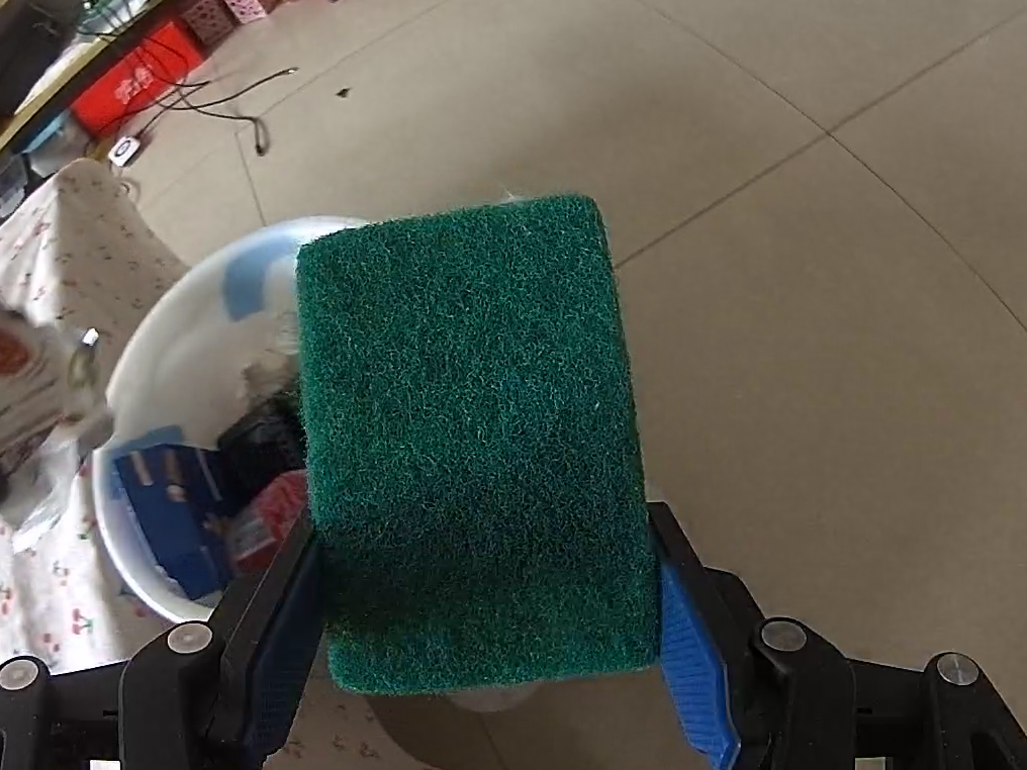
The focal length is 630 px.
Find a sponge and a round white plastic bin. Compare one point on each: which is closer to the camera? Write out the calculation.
Sponge: at (469, 406), depth ≈ 10.1 cm
Round white plastic bin: at (177, 374), depth ≈ 29.2 cm
Compare the depths: 10.1 < 29.2
Answer: sponge
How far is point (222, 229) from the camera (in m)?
0.777
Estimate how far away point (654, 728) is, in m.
0.393
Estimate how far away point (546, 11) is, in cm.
77.9
